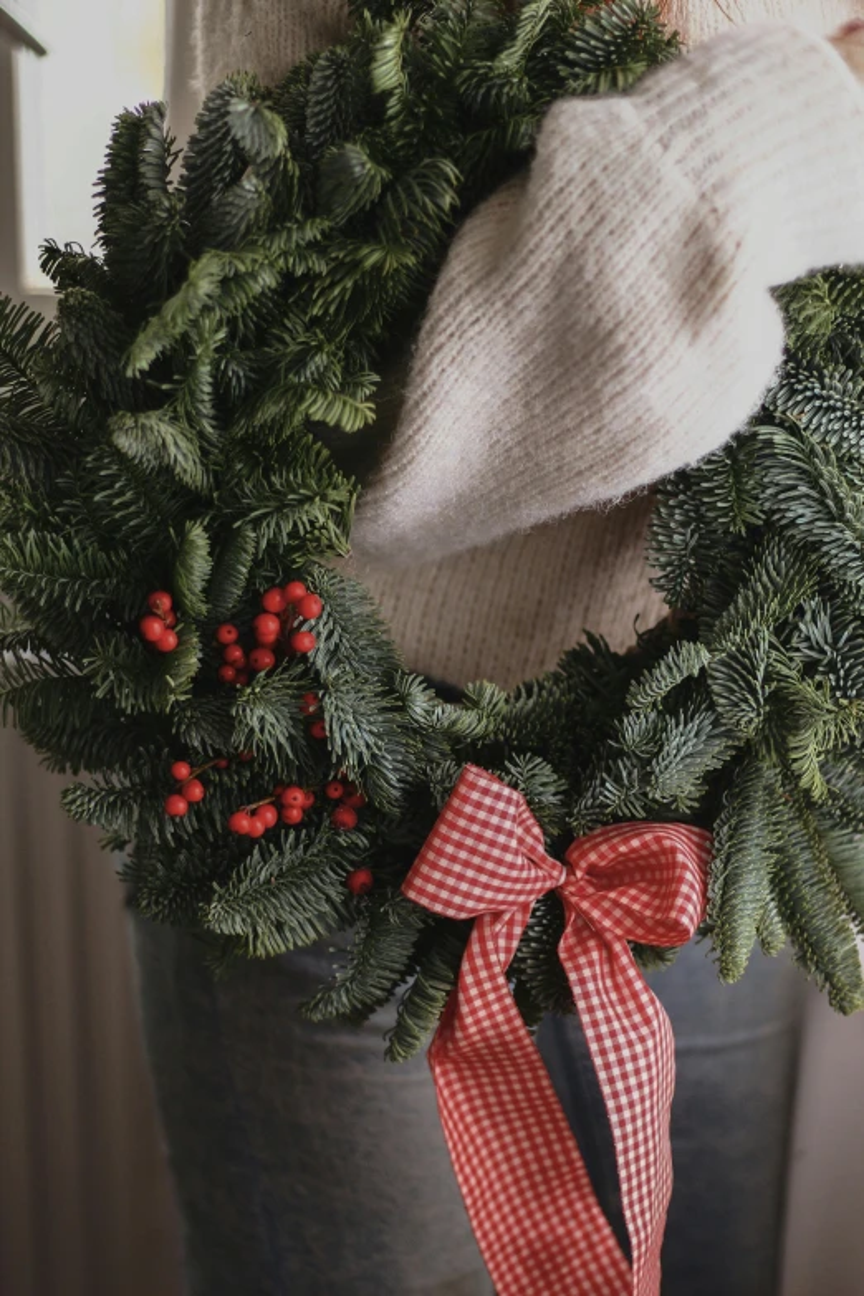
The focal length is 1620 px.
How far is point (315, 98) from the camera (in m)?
0.718
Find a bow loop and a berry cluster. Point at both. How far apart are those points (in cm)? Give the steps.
Bow loop: at (482, 853), depth ≈ 73.6 cm
Berry cluster: at (297, 808), depth ≈ 75.8 cm
Offset in the image plane ≈ 8.8 cm
Depth offset = 75.8 - 73.6 = 2.2 cm
Total distance = sqrt(offset in the image plane^2 + depth offset^2) = sqrt(8.8^2 + 2.2^2) = 9.1 cm
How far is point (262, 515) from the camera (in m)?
0.717
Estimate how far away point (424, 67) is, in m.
0.722
